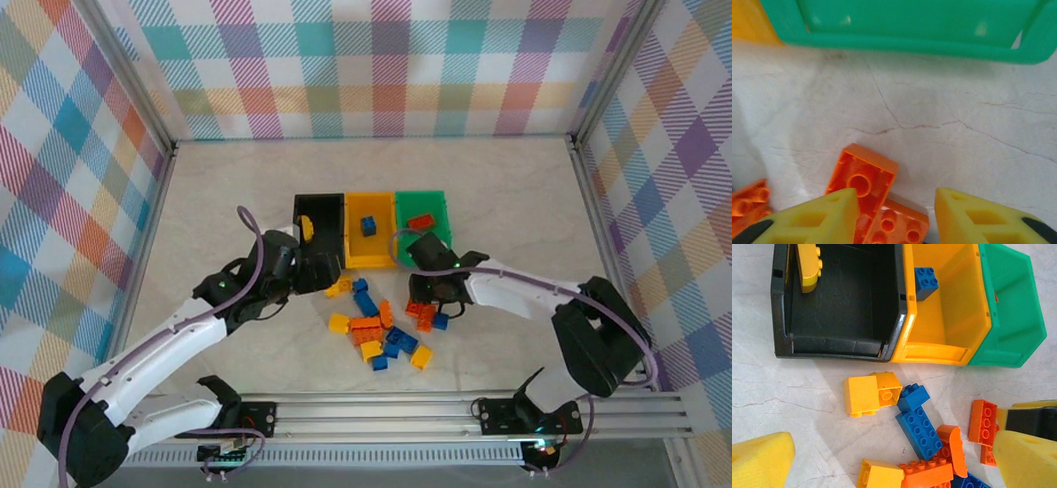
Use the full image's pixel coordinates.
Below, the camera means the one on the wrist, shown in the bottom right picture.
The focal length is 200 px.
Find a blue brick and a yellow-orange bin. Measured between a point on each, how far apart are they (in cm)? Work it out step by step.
Blue brick: pixel (926, 281), depth ≈ 26.7 cm
Yellow-orange bin: pixel (950, 300), depth ≈ 30.7 cm
Gap in the image plane ≈ 4.6 cm
Depth gap = 30.7 - 26.7 = 4.0 cm
Distance = sqrt(gap in the image plane^2 + depth gap^2) = sqrt(4.6^2 + 4.0^2) = 6.1 cm
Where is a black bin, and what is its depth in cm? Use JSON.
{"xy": [844, 294], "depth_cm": 25.8}
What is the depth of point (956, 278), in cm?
29.7
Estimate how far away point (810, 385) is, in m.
0.223
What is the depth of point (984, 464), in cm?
30.4
